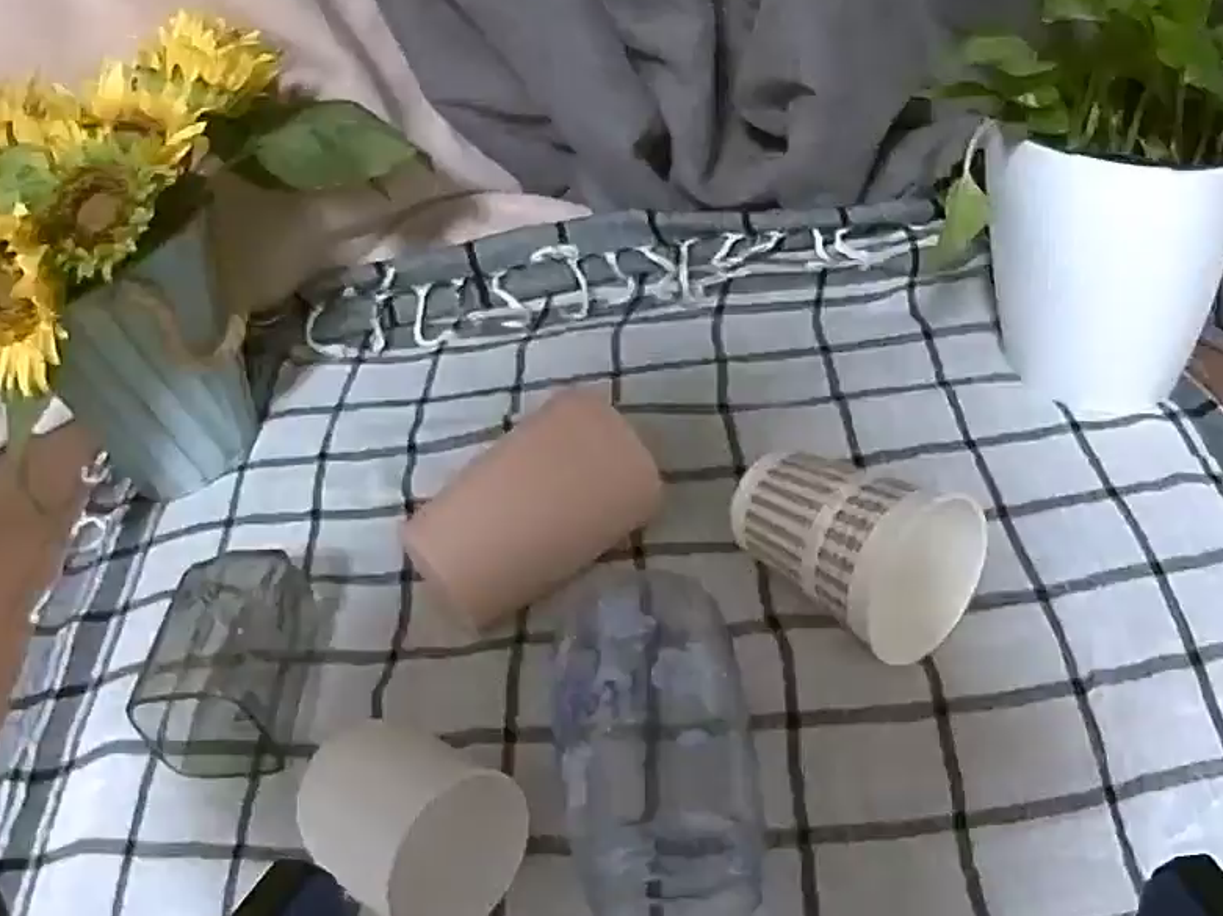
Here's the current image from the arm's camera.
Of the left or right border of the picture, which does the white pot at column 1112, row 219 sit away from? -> left
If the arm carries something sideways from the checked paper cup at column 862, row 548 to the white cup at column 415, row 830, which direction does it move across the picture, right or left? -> left
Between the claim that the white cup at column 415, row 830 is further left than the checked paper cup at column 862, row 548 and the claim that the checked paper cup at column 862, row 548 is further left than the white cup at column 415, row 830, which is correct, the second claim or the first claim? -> the first claim
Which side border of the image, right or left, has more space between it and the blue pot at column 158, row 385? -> right
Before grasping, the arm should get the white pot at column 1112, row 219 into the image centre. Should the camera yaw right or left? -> right
